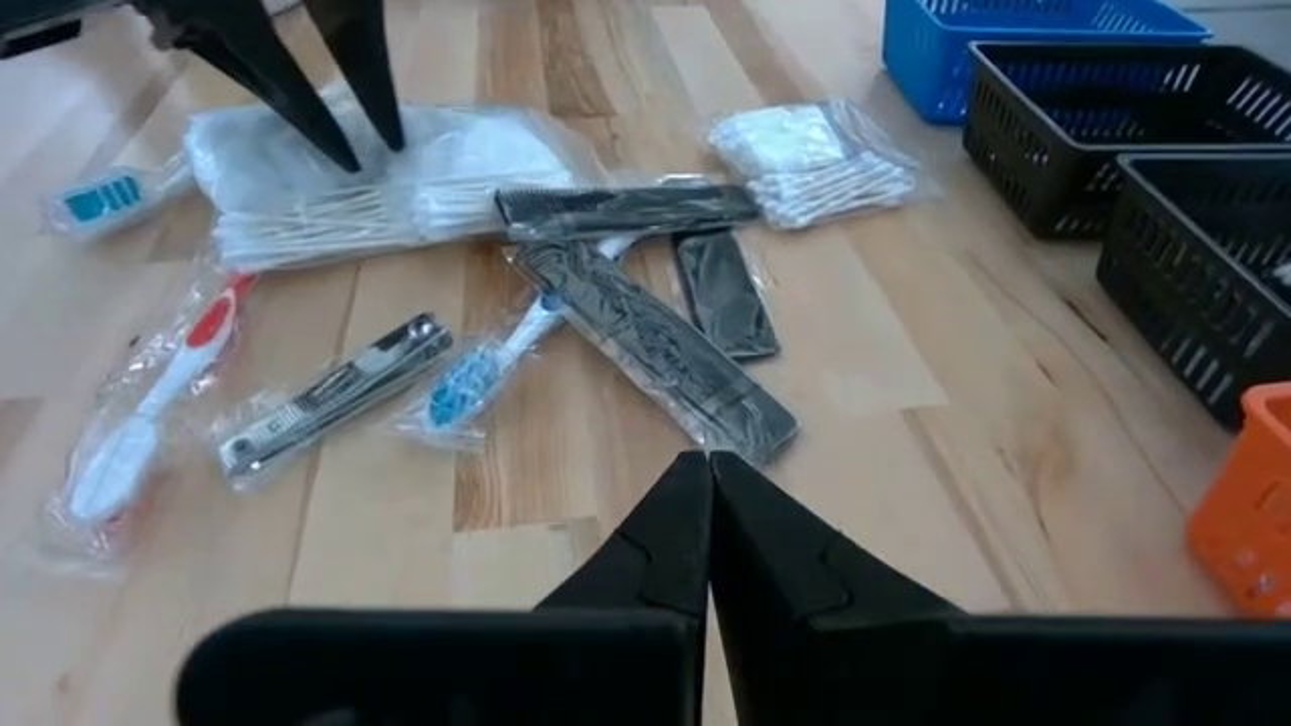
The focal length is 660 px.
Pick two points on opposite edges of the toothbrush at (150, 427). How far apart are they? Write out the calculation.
Real size ≈ 8.4 cm
Endpoints: (76, 521), (235, 323)
Size in pixels = √((235 - 76)² + (521 - 323)²) = 254 px
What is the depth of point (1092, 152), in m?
0.264
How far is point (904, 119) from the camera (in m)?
0.390
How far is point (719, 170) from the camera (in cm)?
34.2
